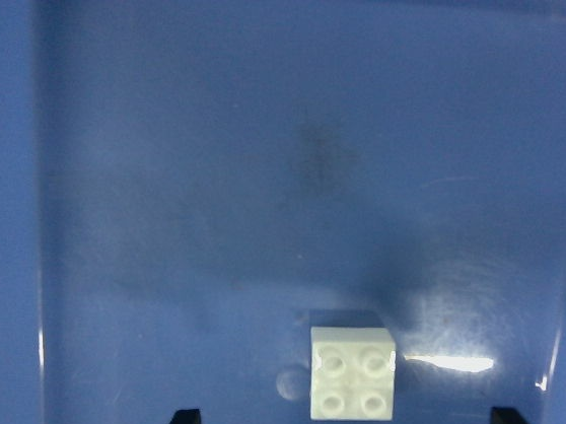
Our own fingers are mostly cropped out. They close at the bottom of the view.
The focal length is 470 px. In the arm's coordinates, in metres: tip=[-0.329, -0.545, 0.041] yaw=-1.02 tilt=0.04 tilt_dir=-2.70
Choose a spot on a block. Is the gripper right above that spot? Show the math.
Block: at (354, 359)
Where the gripper would land: (342, 379)
Gap right in the picture ≈ 0.005 m
Gap up in the picture ≈ 0.008 m
Picture right, in the arm's axes = (cos(yaw), sin(yaw)) = (cos(-1.02), sin(-1.02)) = (0.523, -0.852)
Picture up, in the arm's axes = (-sin(yaw), cos(yaw)) = (0.852, 0.523)
Move = gap right * picture right + gap up * picture up = 0.005 * (0.523, -0.852) + 0.008 * (0.852, 0.523) = (0.009, 0.000) m
Target = tip + move = (-0.329, -0.545) + (0.009, 0.000) = (-0.320, -0.545) m
Distance to move = sqrt(0.009^2 + 0.000^2) = 0.009 m
Lined up (within 0.02 m)? 0.009 < 0.02, so yes
